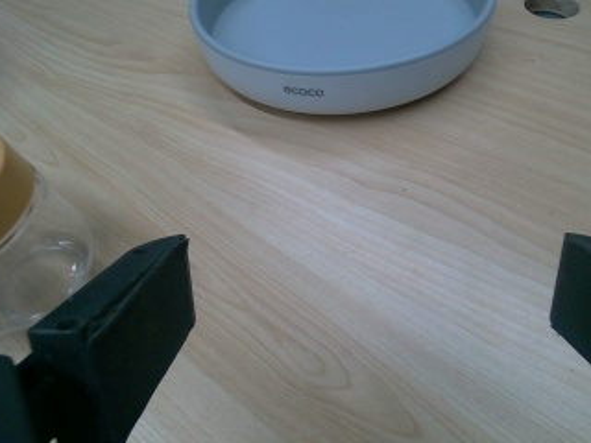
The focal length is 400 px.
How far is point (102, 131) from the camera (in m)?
0.31
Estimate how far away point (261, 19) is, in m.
0.37
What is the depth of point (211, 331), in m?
0.21
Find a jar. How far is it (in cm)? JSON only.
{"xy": [15, 231], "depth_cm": 17.2}
